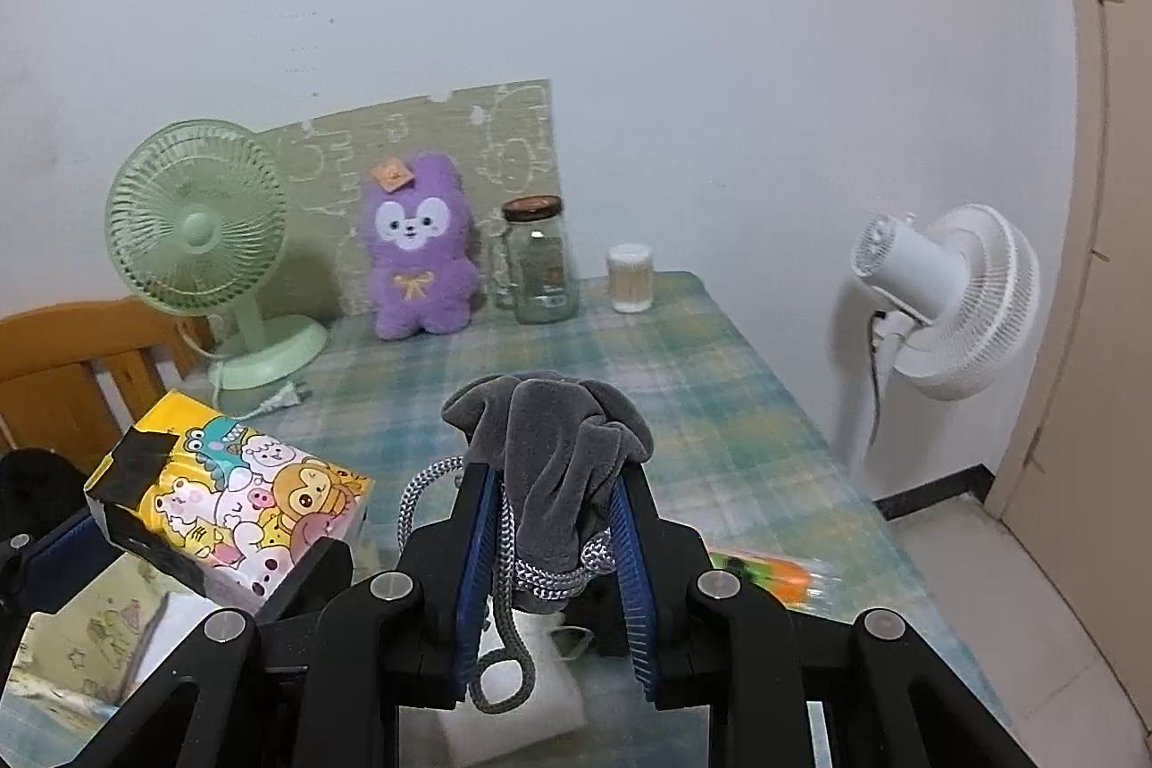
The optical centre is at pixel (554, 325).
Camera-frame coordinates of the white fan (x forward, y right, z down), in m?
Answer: 0.587, 0.538, -0.082
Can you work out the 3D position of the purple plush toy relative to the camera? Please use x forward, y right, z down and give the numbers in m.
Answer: 0.630, -0.149, -0.072
